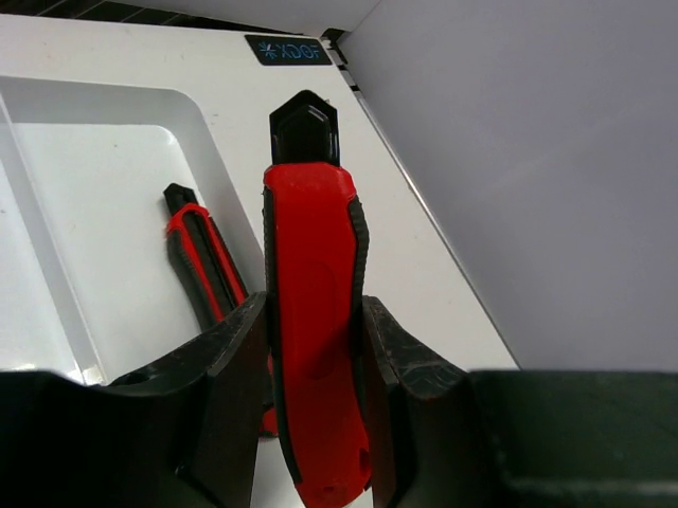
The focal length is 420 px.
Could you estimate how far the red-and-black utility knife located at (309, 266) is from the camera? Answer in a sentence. I'd say 12.7 cm.
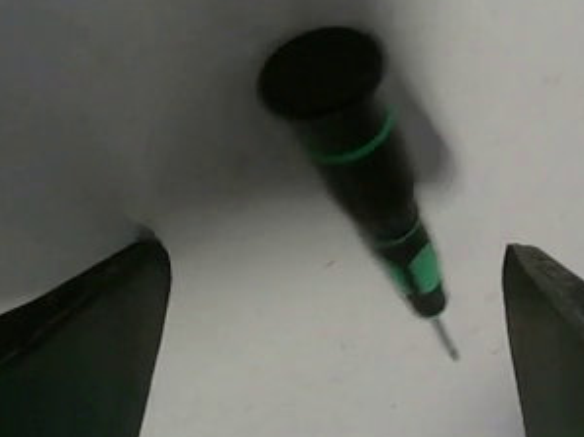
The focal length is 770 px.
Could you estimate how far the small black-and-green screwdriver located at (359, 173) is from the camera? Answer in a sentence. I'd say 12.5 cm.
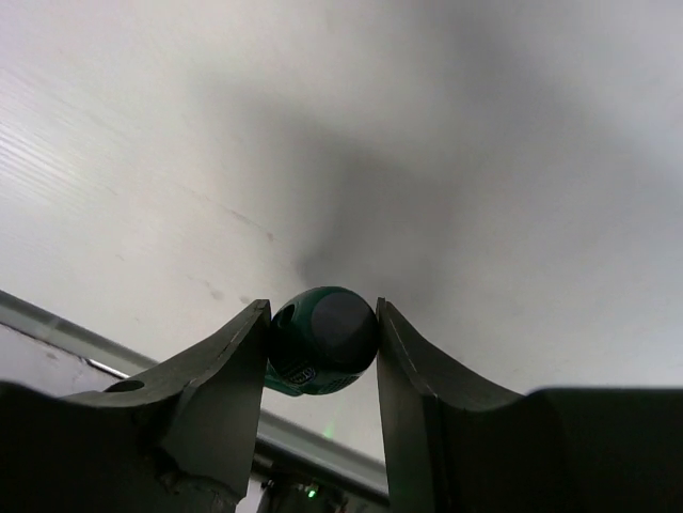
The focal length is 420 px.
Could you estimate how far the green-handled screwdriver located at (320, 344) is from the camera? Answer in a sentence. I'd say 12.5 cm.
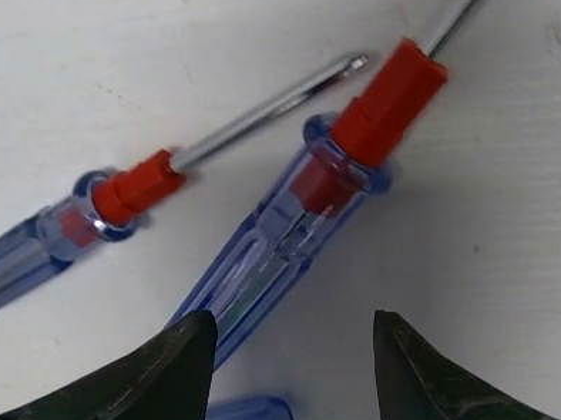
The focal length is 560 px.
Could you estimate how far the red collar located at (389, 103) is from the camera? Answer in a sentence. I'd say 12.2 cm.
